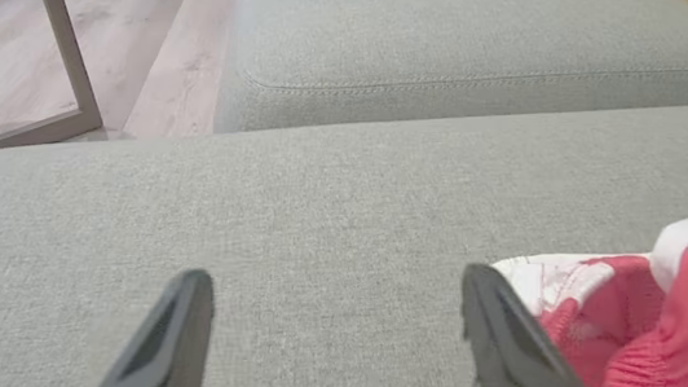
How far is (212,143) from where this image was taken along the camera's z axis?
430mm

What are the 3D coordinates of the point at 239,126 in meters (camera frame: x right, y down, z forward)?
(-0.103, -0.066, 0.625)

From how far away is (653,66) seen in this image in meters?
0.615

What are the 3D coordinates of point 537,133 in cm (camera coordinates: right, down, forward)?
(12.5, -3.8, 41.4)

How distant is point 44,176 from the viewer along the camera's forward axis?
390 millimetres

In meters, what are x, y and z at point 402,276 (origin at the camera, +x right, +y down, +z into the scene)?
(0.026, 0.037, 0.278)

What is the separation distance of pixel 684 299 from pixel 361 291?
0.127 metres

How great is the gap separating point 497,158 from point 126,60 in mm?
1445

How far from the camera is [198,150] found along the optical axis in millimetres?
415

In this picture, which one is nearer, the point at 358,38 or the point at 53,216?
the point at 53,216

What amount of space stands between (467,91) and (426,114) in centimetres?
4.4

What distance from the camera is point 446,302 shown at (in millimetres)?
262

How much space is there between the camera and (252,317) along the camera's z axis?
0.261m

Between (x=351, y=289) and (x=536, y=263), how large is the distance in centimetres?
7.8

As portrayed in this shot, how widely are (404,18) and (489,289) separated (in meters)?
0.601

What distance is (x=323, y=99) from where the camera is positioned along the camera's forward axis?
1.946 feet

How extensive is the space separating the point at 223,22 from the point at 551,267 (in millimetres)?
1779

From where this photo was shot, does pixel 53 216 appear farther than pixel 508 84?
No

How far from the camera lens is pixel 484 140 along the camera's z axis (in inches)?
16.07

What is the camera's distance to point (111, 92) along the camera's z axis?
145.4 cm
